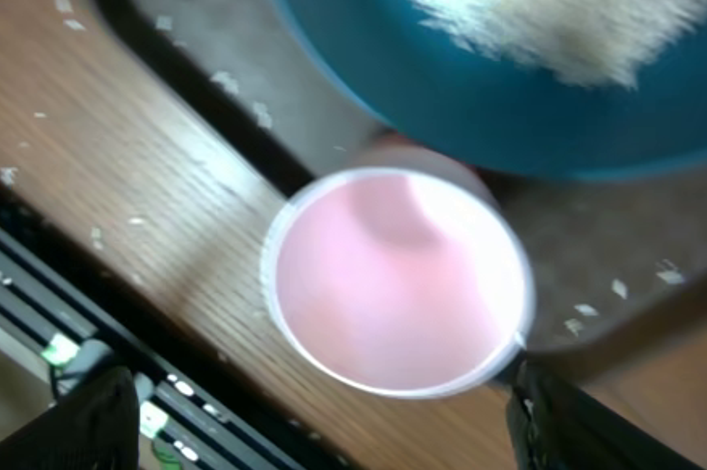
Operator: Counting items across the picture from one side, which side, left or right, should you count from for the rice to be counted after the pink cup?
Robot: left
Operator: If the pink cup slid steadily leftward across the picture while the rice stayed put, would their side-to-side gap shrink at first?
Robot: no
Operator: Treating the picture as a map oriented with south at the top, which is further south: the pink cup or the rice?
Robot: the rice
